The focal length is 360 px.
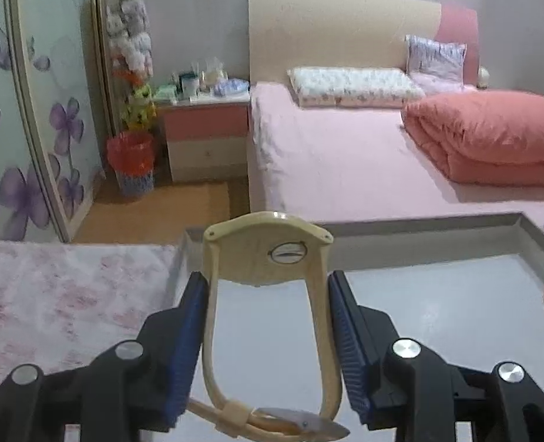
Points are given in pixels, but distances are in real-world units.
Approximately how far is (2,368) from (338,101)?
1623 millimetres

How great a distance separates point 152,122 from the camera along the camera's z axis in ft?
6.01

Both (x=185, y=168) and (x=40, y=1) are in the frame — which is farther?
(x=185, y=168)

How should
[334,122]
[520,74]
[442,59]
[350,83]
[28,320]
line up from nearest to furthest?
[28,320], [334,122], [350,83], [442,59], [520,74]

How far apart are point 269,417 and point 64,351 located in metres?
0.19

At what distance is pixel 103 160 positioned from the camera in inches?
75.17

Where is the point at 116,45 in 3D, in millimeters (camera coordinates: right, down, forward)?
(-821, -908, 1604)

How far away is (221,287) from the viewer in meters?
0.27

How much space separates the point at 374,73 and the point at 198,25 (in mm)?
1010

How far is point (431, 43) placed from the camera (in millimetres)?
1776

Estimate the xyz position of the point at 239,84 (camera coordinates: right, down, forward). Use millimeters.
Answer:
(-170, -721, 1818)

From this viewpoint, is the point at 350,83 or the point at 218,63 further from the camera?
the point at 218,63

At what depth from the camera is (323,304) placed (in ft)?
0.36

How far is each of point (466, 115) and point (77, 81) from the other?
1732 millimetres

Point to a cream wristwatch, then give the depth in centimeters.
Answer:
(267, 257), 12.5 centimeters

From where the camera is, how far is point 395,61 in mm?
1879

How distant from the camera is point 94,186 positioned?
178.4cm

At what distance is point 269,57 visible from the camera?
184.0 centimetres
